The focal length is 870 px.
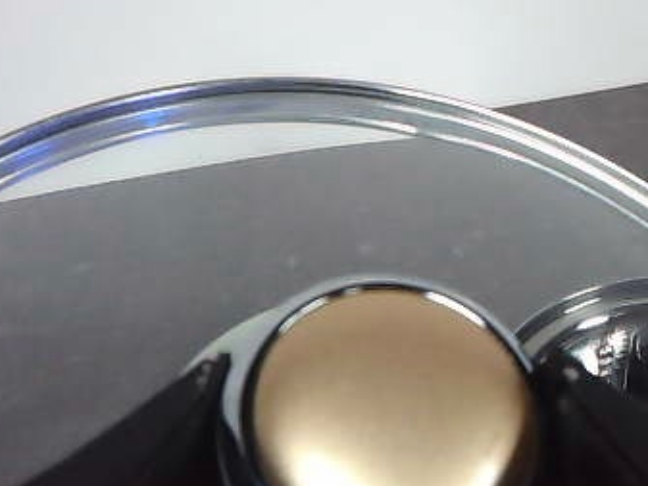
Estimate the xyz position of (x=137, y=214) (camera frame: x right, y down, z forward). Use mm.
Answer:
(-177, -28, 847)

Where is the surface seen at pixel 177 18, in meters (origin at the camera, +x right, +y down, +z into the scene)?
(-0.135, -0.209, 0.812)

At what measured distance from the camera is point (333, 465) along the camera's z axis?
104 mm

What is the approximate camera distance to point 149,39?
2.689 ft

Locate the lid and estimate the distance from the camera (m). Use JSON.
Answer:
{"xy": [331, 241], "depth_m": 0.776}

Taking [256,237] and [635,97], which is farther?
[635,97]

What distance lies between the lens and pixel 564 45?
0.879 m

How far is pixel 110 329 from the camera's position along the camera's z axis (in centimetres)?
71.6

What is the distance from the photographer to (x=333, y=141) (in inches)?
35.86

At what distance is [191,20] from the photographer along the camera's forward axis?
81.4 centimetres

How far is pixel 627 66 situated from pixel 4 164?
81.0 cm

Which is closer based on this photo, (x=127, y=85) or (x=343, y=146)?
(x=127, y=85)

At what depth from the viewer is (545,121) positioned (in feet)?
2.944

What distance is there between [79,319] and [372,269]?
24.1 cm

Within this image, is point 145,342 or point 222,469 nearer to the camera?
point 222,469

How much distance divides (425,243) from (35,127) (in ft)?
1.837

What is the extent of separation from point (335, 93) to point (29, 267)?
2.008 feet

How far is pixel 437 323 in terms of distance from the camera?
11.5 centimetres
